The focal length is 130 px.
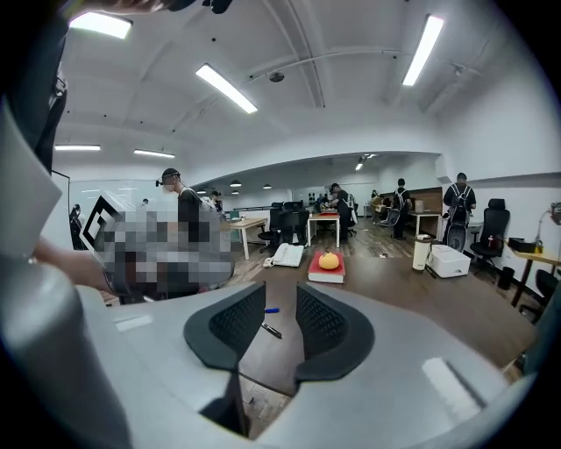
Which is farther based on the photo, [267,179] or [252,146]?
[267,179]

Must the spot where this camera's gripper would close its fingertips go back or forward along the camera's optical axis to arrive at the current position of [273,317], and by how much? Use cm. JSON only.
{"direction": "forward", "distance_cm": 28.3}

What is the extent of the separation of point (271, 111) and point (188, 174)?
383.5 centimetres

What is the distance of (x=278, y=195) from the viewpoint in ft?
18.284

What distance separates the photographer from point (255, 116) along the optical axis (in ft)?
9.938

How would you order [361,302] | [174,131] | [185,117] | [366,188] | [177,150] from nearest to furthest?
[361,302]
[185,117]
[174,131]
[177,150]
[366,188]

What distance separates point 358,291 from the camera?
0.469 metres

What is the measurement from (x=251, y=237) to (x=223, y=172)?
2.254m

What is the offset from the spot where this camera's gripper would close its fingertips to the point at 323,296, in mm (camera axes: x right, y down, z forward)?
(36, -3, -29)

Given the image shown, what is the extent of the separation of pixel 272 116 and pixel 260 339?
4096mm

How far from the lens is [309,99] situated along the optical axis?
246.7 centimetres

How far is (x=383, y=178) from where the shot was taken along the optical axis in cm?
494.2

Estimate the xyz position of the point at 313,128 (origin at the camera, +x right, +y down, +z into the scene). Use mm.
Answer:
(796, -2195, 2727)

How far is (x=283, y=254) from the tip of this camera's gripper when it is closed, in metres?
0.751

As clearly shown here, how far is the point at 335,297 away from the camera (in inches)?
2.91

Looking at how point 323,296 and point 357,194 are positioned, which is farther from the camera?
point 357,194

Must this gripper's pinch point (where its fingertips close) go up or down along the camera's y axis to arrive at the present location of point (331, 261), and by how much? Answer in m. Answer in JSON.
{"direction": "down", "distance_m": 0.148}

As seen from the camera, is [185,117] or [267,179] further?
[267,179]

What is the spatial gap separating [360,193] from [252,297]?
6.848 meters

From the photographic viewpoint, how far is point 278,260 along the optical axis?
2.627 ft

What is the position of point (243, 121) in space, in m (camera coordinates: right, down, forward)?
(-1.044, -2.819, 3.170)

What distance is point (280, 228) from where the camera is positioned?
219.2 centimetres

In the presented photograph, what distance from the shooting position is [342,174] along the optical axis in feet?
18.321

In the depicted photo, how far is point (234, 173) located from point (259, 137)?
1293 mm

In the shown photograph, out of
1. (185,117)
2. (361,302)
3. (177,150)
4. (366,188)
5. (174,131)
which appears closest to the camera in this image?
(361,302)

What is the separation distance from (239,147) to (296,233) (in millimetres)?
3070

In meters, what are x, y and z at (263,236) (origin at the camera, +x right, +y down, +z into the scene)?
(-0.381, 0.364, 2.992)
